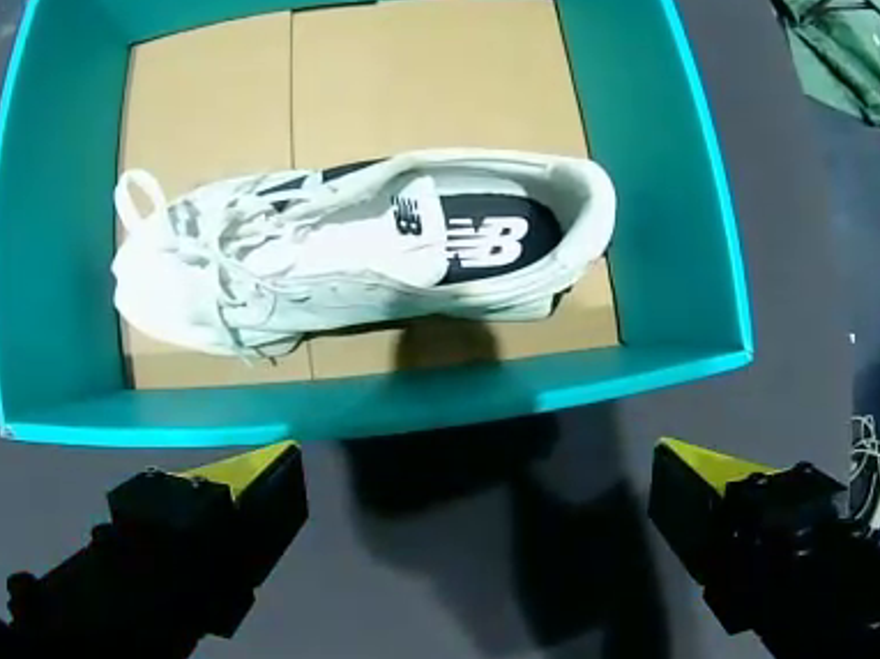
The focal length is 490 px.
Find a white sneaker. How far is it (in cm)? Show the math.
Location: (261, 261)
Edges: (359, 164), (370, 323)
Apparent size = sqrt((370 - 359)^2 + (323 - 164)^2) = 159 px
Actual size: about 7.5 cm
Depth = focal length * actual size / apparent size = 490 * 7.5 / 159 = 23.1 cm
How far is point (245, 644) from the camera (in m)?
0.266
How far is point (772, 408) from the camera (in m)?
0.357
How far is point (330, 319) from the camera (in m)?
0.230
